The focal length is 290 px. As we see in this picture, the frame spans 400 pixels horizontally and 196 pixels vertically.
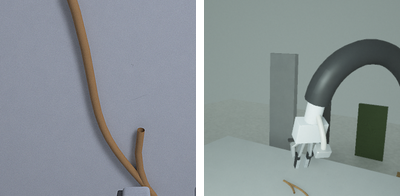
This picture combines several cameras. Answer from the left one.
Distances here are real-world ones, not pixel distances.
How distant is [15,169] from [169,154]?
135 mm

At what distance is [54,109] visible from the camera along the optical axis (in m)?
0.230

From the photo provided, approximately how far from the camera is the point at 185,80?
0.213 m

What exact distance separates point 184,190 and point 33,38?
0.630ft

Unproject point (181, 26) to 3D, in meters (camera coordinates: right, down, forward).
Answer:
(0.055, -0.048, 0.192)

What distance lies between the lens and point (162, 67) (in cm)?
20.8

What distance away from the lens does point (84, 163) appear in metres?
0.259

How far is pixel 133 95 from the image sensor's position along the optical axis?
0.221 metres

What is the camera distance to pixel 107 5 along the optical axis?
0.187 metres

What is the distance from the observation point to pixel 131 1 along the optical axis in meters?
0.185

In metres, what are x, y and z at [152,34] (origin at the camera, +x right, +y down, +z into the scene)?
(0.036, -0.043, 0.196)

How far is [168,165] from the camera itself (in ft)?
0.842

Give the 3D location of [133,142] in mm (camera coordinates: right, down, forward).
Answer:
(30, 37, 245)

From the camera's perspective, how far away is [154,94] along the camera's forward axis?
220 mm
